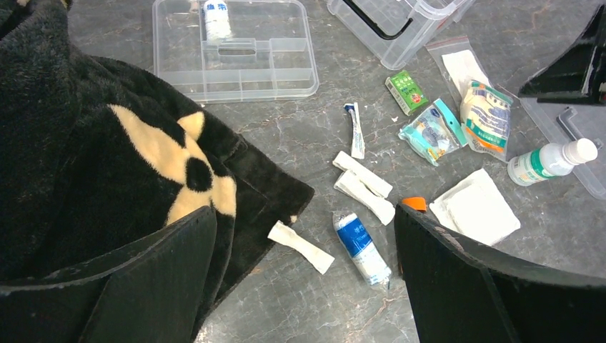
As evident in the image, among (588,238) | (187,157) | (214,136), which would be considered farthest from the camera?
(588,238)

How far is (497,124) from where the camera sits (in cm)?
45.9

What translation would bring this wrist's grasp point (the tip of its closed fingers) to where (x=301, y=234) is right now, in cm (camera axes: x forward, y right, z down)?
(22.5, -0.6, 5.7)

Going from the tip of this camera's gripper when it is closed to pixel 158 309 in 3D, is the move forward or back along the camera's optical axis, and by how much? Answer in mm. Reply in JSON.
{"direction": "back", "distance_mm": 60}

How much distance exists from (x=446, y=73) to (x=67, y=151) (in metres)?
0.504

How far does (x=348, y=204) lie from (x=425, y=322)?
289mm

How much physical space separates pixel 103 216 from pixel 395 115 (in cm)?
38.5

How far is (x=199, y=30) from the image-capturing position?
42.5 cm

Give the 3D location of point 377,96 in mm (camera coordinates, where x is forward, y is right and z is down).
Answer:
(454, 103, -113)

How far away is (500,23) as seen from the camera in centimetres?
55.2

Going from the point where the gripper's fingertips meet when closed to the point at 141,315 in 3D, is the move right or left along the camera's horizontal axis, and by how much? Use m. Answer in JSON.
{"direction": "left", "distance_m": 0.042}

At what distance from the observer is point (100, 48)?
393 millimetres

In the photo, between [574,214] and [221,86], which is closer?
[221,86]

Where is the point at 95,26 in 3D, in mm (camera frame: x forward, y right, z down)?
(400, -278, -192)

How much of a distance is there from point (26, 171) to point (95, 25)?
366mm

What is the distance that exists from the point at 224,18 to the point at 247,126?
0.151 m

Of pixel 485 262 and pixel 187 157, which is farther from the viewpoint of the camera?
pixel 187 157

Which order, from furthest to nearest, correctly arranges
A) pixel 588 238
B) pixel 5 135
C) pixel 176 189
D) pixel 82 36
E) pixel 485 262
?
pixel 588 238, pixel 82 36, pixel 176 189, pixel 5 135, pixel 485 262

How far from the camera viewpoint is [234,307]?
1.107ft

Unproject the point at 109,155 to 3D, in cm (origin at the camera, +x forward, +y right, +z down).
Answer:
(18.2, -11.8, -1.0)

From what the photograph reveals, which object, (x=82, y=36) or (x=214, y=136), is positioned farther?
(x=82, y=36)

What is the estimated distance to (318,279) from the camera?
0.363 metres

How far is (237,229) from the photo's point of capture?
0.355m

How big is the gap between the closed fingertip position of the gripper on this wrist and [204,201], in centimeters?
12.7

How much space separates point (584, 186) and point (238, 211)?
531mm

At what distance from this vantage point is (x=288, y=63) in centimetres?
42.3

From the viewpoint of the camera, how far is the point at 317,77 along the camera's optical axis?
41.4 cm
